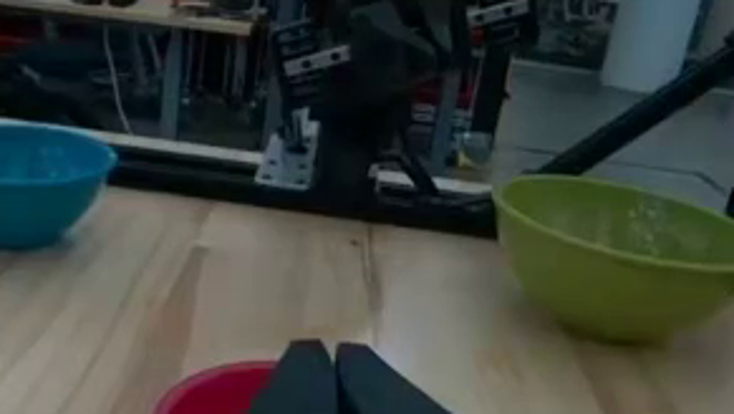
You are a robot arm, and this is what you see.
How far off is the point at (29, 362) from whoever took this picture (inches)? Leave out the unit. 17.0
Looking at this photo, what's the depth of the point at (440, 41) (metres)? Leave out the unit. 0.546
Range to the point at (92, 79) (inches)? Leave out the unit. 108.3
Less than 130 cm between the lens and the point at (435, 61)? Yes
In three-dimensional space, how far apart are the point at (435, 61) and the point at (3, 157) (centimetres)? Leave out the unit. 34.6
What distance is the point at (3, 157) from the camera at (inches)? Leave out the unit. 24.5
